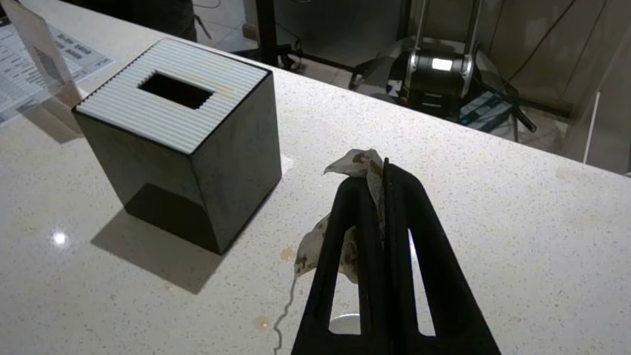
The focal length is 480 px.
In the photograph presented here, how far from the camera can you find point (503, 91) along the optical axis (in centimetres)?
161.0

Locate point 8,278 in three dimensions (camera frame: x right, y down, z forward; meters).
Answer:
(-0.321, 0.106, 0.510)

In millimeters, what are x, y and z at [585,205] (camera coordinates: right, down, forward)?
(311, 32, 532)

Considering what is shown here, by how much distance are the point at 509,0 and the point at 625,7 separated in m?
0.390

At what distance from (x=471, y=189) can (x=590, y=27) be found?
123.7 centimetres

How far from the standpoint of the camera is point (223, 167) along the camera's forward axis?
0.448 metres

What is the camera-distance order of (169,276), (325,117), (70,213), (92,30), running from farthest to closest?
1. (92,30)
2. (325,117)
3. (70,213)
4. (169,276)

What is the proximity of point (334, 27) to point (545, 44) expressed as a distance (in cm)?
77.9

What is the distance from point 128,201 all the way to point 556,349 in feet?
1.494

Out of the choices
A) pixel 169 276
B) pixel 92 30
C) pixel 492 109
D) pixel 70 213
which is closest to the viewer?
pixel 169 276

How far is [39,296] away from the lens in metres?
0.492

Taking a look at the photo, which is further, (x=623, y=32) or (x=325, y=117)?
(x=623, y=32)

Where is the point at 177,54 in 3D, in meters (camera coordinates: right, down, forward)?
(-0.136, -0.122, 0.489)

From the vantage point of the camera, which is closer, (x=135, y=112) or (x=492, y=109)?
(x=135, y=112)

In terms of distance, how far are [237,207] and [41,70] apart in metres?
0.363

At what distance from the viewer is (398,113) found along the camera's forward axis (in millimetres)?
650

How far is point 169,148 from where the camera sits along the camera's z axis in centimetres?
40.6

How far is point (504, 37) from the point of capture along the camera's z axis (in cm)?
165.7

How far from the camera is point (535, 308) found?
17.68 inches

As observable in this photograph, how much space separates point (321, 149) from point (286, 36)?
1541 millimetres

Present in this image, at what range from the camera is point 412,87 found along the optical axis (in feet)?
4.774

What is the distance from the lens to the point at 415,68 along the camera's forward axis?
4.605 ft
